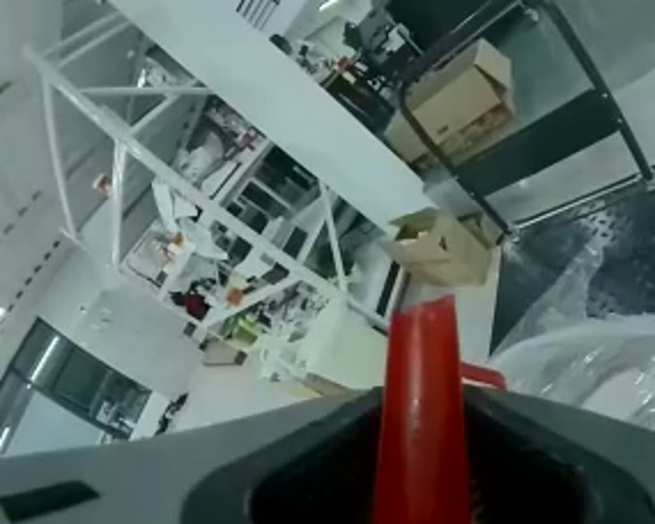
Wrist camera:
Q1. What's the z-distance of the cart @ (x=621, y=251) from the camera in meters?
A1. Maybe 0.7 m.

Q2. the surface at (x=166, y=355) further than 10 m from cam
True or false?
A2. false

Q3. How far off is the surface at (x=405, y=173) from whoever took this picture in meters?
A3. 1.6 m from the camera.

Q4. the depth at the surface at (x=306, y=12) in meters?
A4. The depth is 6.8 m.

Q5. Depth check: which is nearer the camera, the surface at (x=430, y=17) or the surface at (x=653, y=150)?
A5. The surface at (x=653, y=150).

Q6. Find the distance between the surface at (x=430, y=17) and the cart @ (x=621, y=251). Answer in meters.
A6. Just about 2.3 m.

